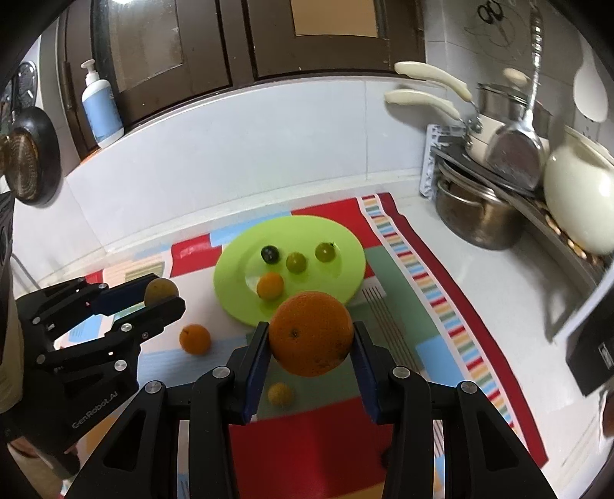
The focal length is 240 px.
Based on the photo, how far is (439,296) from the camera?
281 mm

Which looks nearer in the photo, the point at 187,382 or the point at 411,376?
the point at 411,376

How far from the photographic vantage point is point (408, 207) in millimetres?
432

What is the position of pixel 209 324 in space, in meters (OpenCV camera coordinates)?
(-0.135, 0.080, 0.289)

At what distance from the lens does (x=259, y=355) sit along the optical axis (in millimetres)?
92

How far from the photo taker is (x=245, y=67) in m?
0.290

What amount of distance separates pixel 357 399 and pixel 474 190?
12.75 inches

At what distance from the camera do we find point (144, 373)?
23.6 cm

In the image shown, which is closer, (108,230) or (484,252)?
(484,252)

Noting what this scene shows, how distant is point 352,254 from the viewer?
329 mm

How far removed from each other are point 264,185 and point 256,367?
0.364 meters

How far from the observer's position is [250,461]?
16.6 centimetres

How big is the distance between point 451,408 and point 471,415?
0.035 ft

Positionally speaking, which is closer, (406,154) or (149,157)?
(149,157)

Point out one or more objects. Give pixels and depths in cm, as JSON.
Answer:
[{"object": "small orange fruit", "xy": [270, 285], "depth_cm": 28.9}, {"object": "big orange", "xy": [311, 333], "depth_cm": 9.6}, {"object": "dark grape", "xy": [269, 254], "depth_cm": 33.7}, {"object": "small yellow fruit", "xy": [279, 394], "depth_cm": 19.8}, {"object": "patterned mat", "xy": [422, 276], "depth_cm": 30.9}]

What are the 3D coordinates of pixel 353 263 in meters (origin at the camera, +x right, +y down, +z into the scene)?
(0.058, 0.000, 0.317)

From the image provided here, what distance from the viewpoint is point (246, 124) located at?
12.31 inches
